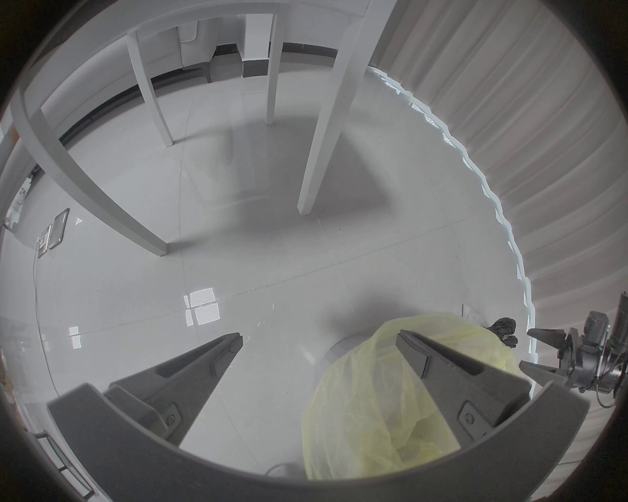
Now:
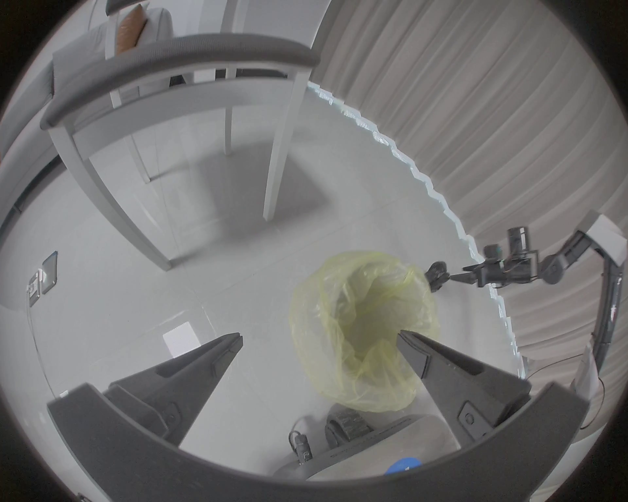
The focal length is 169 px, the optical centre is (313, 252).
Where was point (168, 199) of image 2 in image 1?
[186, 167]
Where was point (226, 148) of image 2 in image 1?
[268, 117]
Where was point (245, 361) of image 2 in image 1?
[231, 393]
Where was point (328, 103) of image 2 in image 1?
[395, 92]
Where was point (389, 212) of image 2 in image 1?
[456, 232]
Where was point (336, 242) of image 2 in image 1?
[388, 262]
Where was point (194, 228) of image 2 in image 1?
[206, 208]
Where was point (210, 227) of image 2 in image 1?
[226, 209]
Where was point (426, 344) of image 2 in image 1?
on the gripper
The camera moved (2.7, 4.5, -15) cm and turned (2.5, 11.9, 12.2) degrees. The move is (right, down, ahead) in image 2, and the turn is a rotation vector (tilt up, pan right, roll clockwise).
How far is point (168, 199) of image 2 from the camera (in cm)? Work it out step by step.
In image 1: (186, 167)
Lens distortion: too large to triangulate
Estimated depth ≈ 44.1 cm
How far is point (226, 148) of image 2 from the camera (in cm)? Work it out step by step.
In image 1: (268, 117)
Lens distortion: too large to triangulate
Estimated depth ≈ 56.0 cm
